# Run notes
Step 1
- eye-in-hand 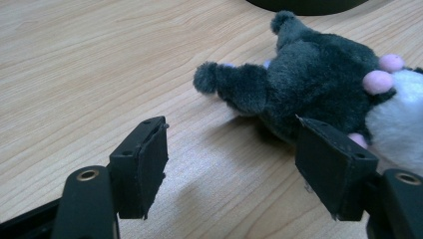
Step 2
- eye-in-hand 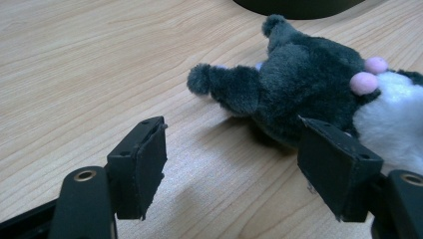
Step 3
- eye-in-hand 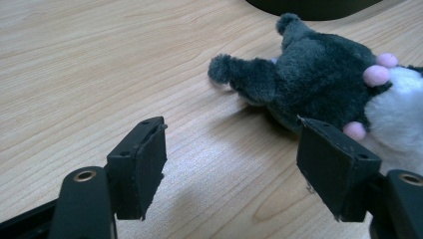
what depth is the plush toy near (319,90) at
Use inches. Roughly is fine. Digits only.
4

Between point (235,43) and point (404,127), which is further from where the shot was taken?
point (235,43)

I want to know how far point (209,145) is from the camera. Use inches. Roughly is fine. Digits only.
5

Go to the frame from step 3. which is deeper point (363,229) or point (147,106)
point (147,106)

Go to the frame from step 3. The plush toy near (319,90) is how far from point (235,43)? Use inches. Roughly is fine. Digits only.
4

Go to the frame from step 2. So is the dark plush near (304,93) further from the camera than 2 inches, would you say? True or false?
true

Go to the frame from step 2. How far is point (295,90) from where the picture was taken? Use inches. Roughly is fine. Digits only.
4

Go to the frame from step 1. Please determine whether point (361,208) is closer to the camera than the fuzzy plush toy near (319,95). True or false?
true

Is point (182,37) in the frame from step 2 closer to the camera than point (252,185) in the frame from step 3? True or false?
false

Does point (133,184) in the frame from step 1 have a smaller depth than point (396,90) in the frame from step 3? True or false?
true

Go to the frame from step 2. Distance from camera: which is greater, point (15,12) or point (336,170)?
point (15,12)

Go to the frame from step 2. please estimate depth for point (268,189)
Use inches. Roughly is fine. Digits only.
5

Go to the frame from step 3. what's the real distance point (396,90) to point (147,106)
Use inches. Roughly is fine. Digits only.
6

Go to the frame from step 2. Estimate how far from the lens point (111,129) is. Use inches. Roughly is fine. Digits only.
6

